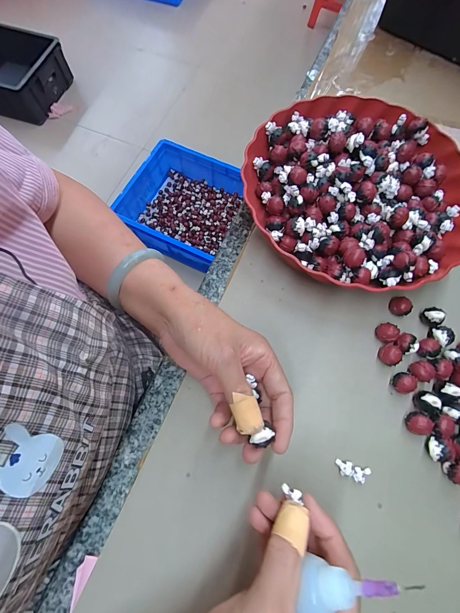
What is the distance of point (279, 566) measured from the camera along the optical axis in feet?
0.523

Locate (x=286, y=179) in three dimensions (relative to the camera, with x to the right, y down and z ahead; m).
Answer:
(0.061, -0.136, 0.306)

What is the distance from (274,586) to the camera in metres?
0.154

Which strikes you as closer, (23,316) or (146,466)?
(23,316)

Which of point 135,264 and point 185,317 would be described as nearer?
point 185,317

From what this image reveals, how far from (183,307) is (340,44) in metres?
0.514

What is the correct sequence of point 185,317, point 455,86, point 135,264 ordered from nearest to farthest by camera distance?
point 185,317
point 135,264
point 455,86

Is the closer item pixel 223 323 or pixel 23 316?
pixel 23 316

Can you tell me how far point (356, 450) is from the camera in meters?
0.258

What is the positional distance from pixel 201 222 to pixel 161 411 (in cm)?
94.1

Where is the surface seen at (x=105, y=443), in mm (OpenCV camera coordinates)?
(-105, 115, 241)

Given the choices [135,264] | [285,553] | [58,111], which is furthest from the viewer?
[58,111]

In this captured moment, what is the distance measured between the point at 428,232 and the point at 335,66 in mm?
340

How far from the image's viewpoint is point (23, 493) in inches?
6.04

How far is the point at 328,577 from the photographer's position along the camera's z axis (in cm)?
15.4

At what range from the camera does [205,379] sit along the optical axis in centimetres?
25.3

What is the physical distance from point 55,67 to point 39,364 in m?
1.876

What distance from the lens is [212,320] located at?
0.220 metres

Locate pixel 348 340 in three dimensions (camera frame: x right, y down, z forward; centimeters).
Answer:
(12.1, 3.4, 29.2)

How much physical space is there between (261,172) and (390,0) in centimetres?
39.7

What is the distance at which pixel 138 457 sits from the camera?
0.866ft

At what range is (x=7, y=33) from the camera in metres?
1.392

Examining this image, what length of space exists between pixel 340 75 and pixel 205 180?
0.866m
